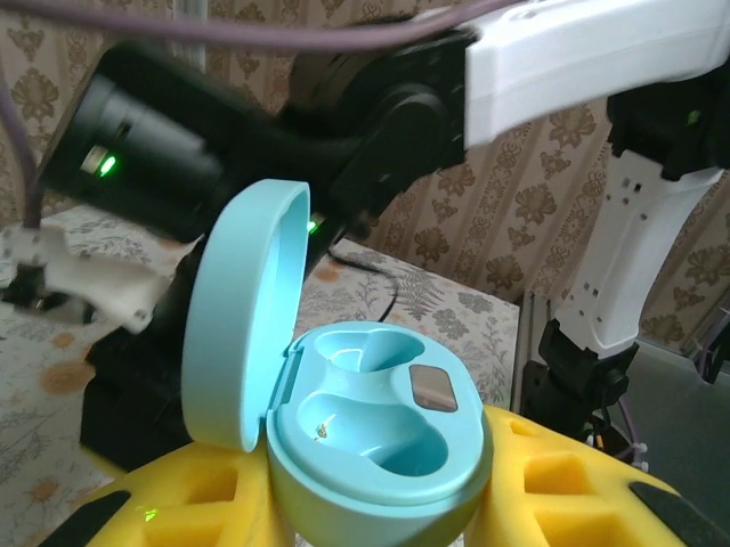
Operator: 32 centimeters: is the spot at pixel (536, 146) farther than that from the camera? Yes or no?
Robot: Yes.
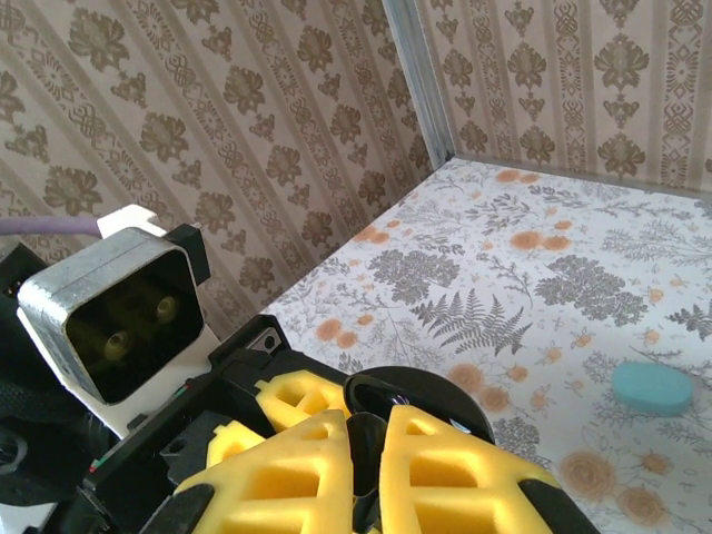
Operator: 4.9 centimeters: is the spot at pixel (397, 426) farther than that from the camera? Yes or no?
Robot: Yes.
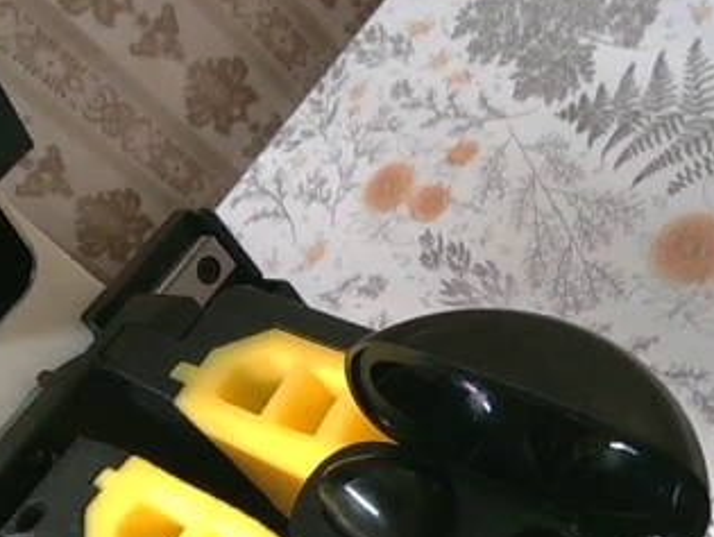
Operator: 5.1 centimeters: is the spot at pixel (368, 395) farther than that from the camera? Yes or no?
Robot: Yes.
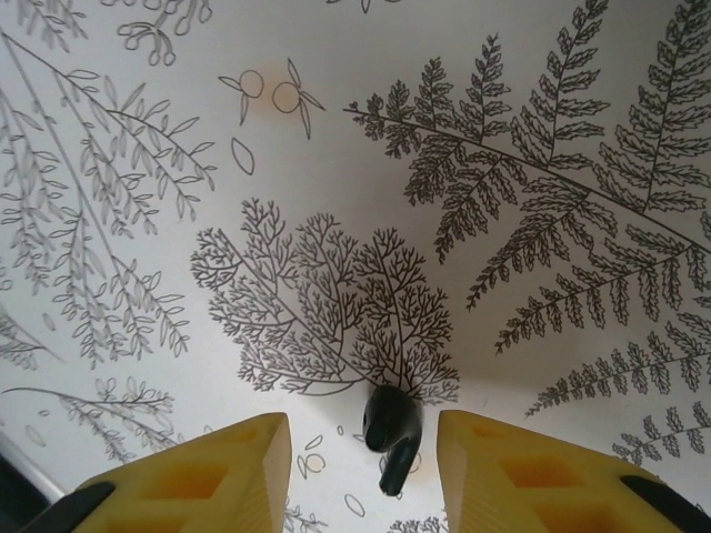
Operator: 14 centimeters: is the spot at pixel (343, 275) farther than that from the camera? Yes or no?
Robot: No.
